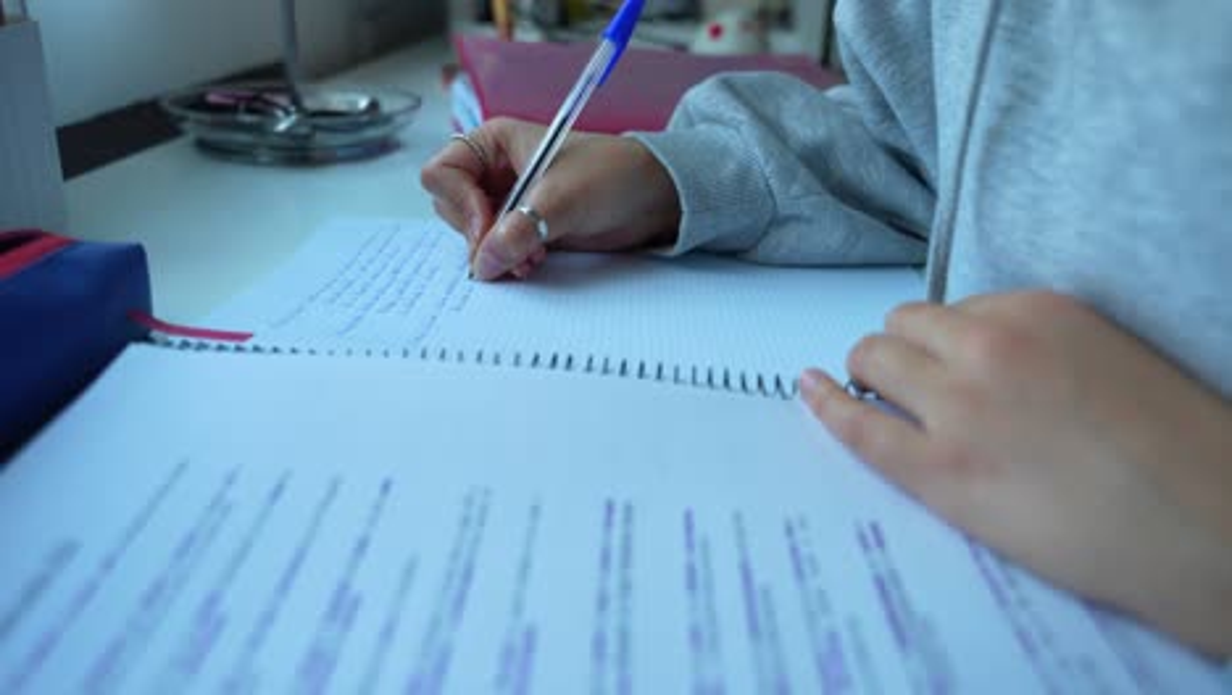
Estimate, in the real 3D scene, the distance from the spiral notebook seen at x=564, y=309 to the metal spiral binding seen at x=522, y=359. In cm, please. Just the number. 6.4
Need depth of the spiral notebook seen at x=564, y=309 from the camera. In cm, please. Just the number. 53.7
